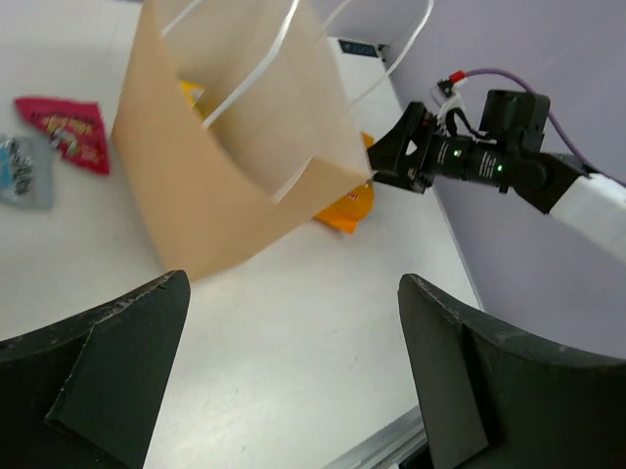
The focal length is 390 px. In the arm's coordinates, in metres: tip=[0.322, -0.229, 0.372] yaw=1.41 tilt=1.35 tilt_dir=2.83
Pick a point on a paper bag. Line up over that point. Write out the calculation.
Paper bag: pixel (225, 190)
Spot straight below the gripper: (132, 363)
Offset right in the picture ≈ 0.003 m
Offset up in the picture ≈ 0.094 m
Picture right, in the arm's axes = (cos(yaw), sin(yaw)) = (cos(1.41), sin(1.41)) = (0.160, 0.987)
Picture up, in the arm's axes = (-sin(yaw), cos(yaw)) = (-0.987, 0.160)
Move = offset right × picture right + offset up × picture up = 0.003 × (0.160, 0.987) + 0.094 × (-0.987, 0.160) = (-0.092, 0.018) m
Goal = tip + move = (0.322, -0.229) + (-0.092, 0.018) = (0.230, -0.211) m
Length of the move = √((-0.092)² + 0.018²) = 0.094 m
Lined up before moving (within 0.02 m)? 0.094 ≥ 0.02, so no
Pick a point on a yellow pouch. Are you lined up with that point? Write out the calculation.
Yellow pouch: pixel (353, 207)
Spot straight below the gripper: (132, 363)
Offset right in the picture ≈ 0.262 m
Offset up in the picture ≈ 0.236 m
Picture right, in the arm's axes = (cos(yaw), sin(yaw)) = (cos(1.41), sin(1.41)) = (0.160, 0.987)
Picture up, in the arm's axes = (-sin(yaw), cos(yaw)) = (-0.987, 0.160)
Move = offset right × picture right + offset up × picture up = 0.262 × (0.160, 0.987) + 0.236 × (-0.987, 0.160) = (-0.191, 0.296) m
Goal = tip + move = (0.322, -0.229) + (-0.191, 0.296) = (0.131, 0.067) m
Length of the move = √((-0.191)² + 0.296²) = 0.352 m
Lined up (within 0.02 m)? 0.352 ≥ 0.02, so no
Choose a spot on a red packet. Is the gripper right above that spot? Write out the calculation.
Red packet: pixel (72, 124)
Spot straight below the gripper: (132, 363)
Offset right in the picture ≈ -0.116 m
Offset up in the picture ≈ 0.255 m
Picture right, in the arm's axes = (cos(yaw), sin(yaw)) = (cos(1.41), sin(1.41)) = (0.160, 0.987)
Picture up, in the arm's axes = (-sin(yaw), cos(yaw)) = (-0.987, 0.160)
Move = offset right × picture right + offset up × picture up = -0.116 × (0.160, 0.987) + 0.255 × (-0.987, 0.160) = (-0.270, -0.074) m
Goal = tip + move = (0.322, -0.229) + (-0.270, -0.074) = (0.052, -0.303) m
Length of the move = √((-0.270)² + (-0.074)²) = 0.280 m
Lined up (within 0.02 m)? 0.280 ≥ 0.02, so no
